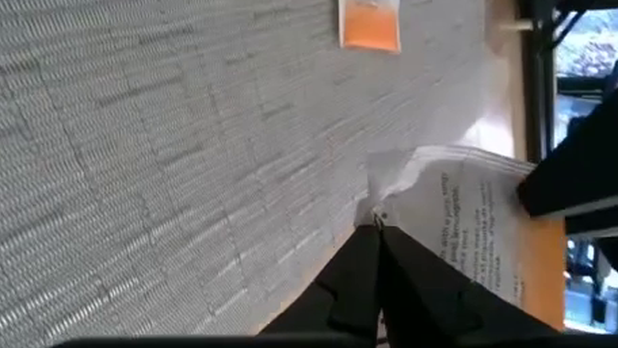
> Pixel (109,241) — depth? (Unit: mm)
153 mm
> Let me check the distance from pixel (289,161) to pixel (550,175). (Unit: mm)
126 mm
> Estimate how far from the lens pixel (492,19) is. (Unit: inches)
16.8 in
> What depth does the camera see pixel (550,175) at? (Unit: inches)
4.8 in
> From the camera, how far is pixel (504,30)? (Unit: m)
0.461 m
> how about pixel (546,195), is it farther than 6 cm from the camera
yes
